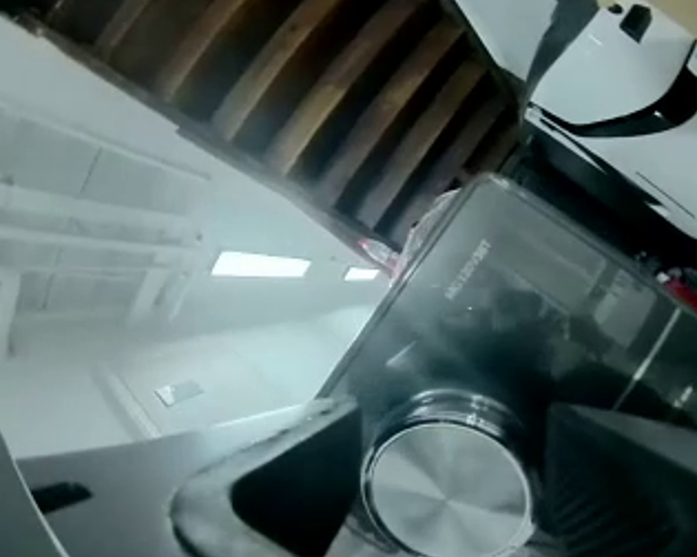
Question: Let me check the distance from the surface at [421, 306] to the surface at [248, 131]. Use m.
Answer: 1.44

Question: How far is the surface at [248, 131] from me, looking through this camera? Use m.
Answer: 1.35

Question: Which of the surface at [319, 116] and the surface at [191, 295] is at the front, depth-wise?
Answer: surface at [319, 116]

Question: Which is further off, the surface at [149, 352] or the surface at [421, 306]?
Answer: surface at [149, 352]

Question: how far between the surface at [149, 352] and the surface at [406, 193]
Use m.
Answer: 1.83

Question: Say the depth of the surface at [472, 390]. Use m.
Answer: 0.12

Question: Need depth of the surface at [406, 193] from the camera. Use m.
Answer: 1.91

